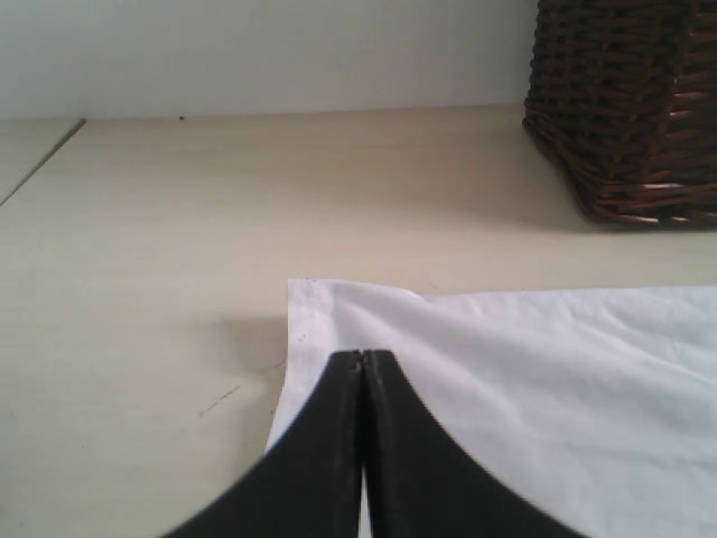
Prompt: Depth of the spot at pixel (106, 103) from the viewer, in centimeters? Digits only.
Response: 66.1

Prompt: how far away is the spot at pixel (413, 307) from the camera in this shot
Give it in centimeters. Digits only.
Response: 35.9

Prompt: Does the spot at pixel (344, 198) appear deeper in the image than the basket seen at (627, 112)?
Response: yes

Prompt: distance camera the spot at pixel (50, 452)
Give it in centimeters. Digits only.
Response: 29.6

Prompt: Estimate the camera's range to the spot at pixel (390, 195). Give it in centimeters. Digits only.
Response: 50.1

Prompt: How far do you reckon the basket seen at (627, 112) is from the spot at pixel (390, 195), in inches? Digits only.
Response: 7.9

